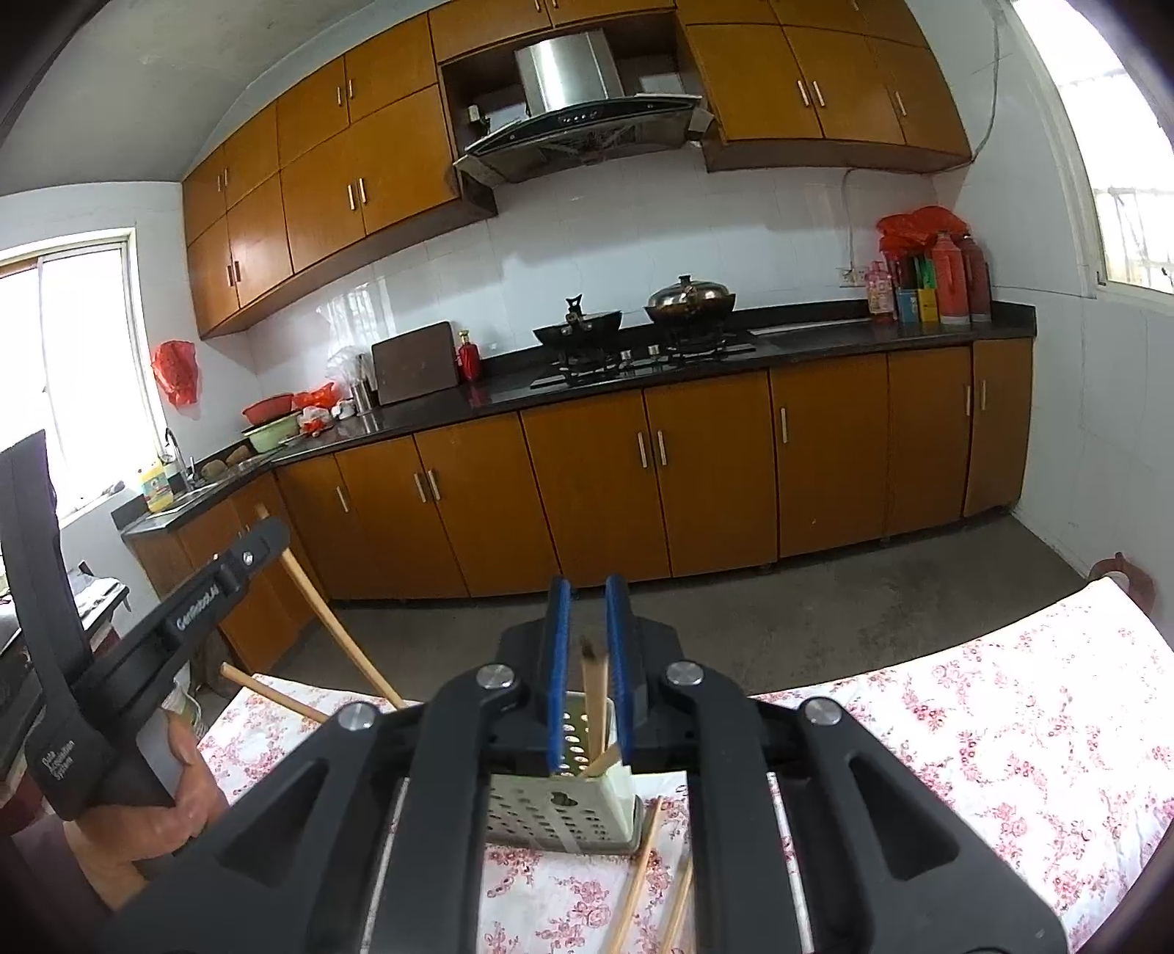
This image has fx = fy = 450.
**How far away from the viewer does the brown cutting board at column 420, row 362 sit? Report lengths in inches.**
roughly 71 inches

